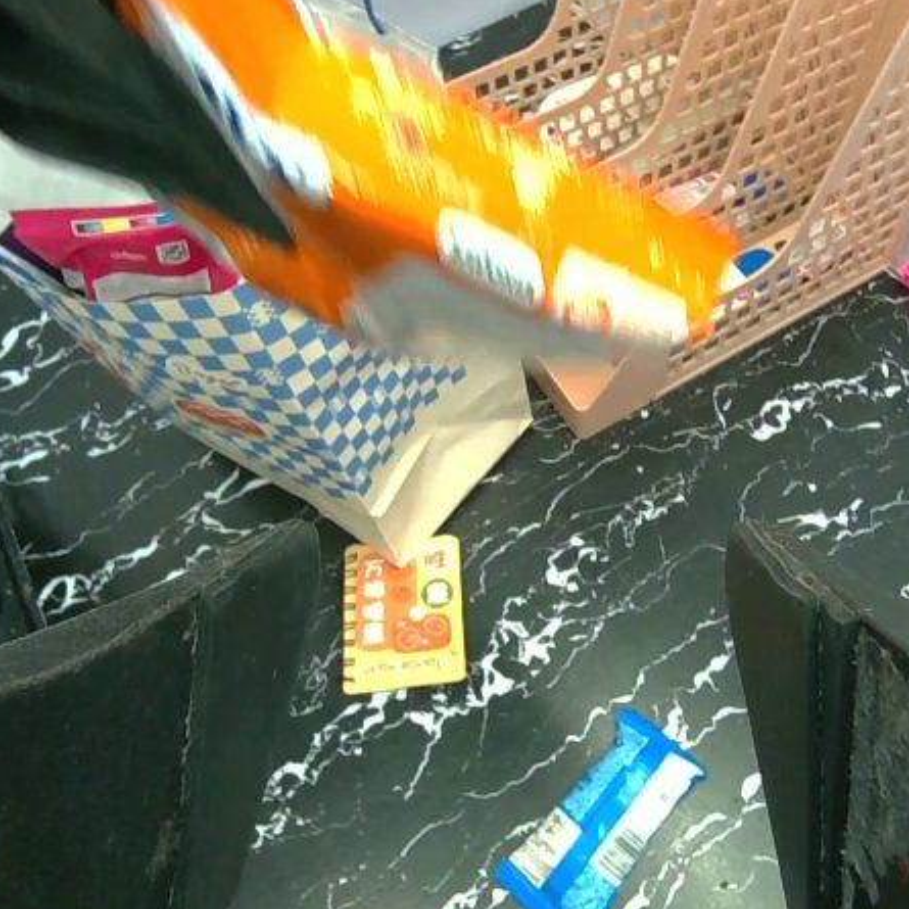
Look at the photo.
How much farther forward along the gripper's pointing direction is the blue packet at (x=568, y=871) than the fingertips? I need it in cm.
~2.0 cm

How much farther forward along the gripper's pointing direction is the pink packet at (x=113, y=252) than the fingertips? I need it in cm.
~25.1 cm

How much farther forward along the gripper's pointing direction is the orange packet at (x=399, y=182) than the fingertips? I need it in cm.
~4.6 cm

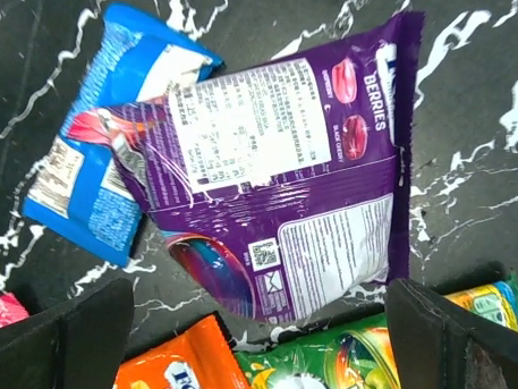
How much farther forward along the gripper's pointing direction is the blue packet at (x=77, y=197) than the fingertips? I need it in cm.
~8.2 cm

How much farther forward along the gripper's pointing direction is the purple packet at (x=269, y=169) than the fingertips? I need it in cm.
~5.5 cm

